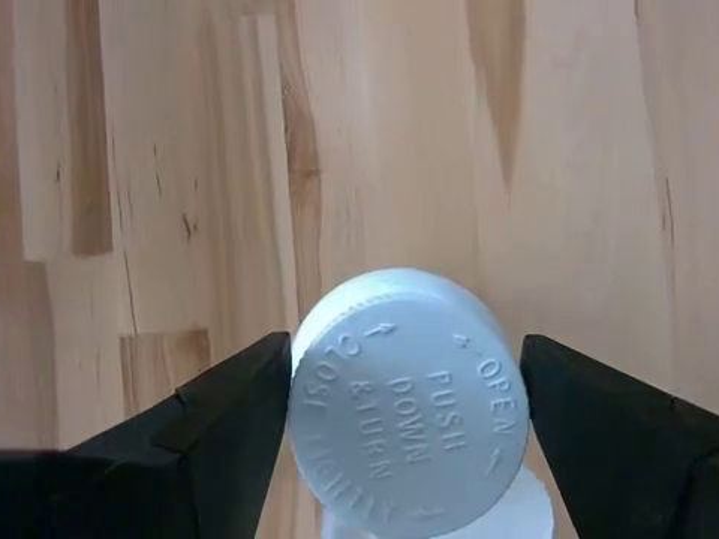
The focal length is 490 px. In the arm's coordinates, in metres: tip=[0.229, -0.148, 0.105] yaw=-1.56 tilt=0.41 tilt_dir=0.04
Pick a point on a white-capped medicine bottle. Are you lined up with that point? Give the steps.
White-capped medicine bottle: at (405, 404)
Where the gripper would land: (416, 358)
Offset right in the image ~ -0.003 m
Offset up in the image ~ -0.008 m
Image right, in the arm's axes = (cos(yaw), sin(yaw)) = (cos(-1.56), sin(-1.56)) = (0.011, -1.000)
Image up, in the arm's axes = (-sin(yaw), cos(yaw)) = (1.000, 0.011)
Move = offset right * image right + offset up * image up = -0.003 * (0.011, -1.000) + (-0.008) * (1.000, 0.011) = (-0.008, 0.003) m
Target = tip + move = (0.229, -0.148) + (-0.008, 0.003) = (0.221, -0.145) m
Distance to move = sqrt((-0.008)**2 + 0.003**2) = 0.009 m
Lined up (within 0.02 m)? 0.009 < 0.02, so yes
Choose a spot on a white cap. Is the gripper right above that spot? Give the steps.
White cap: at (337, 360)
Where the gripper would land: (416, 358)
Offset right in the image ~ -0.016 m
Offset up in the image ~ 0.001 m
Image right, in the arm's axes = (cos(yaw), sin(yaw)) = (cos(-1.56), sin(-1.56)) = (0.011, -1.000)
Image up, in the arm's axes = (-sin(yaw), cos(yaw)) = (1.000, 0.011)
Move = offset right * image right + offset up * image up = -0.016 * (0.011, -1.000) + 0.001 * (1.000, 0.011) = (0.001, 0.016) m
Target = tip + move = (0.229, -0.148) + (0.001, 0.016) = (0.230, -0.132) m
Distance to move = sqrt(0.001**2 + 0.016**2) = 0.016 m
Lined up (within 0.02 m)? 0.016 < 0.02, so yes
